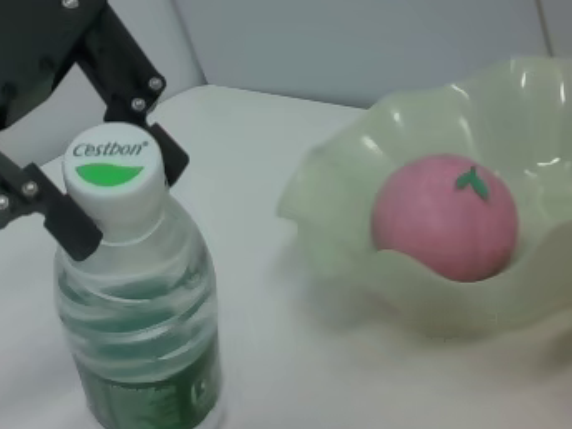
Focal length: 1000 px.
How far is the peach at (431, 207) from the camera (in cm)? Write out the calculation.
Real span ~ 6.6 cm
Endpoints: (383, 186), (516, 245)
Span in pixels = sqrt((516 - 383)**2 + (245 - 186)**2) = 145 px
Distance = focal length * real span / span in pixels = 1000 * 6.6 / 145 = 45.5 cm
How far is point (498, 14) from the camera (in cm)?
59.3
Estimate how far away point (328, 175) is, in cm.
52.7
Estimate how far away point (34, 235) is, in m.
0.732
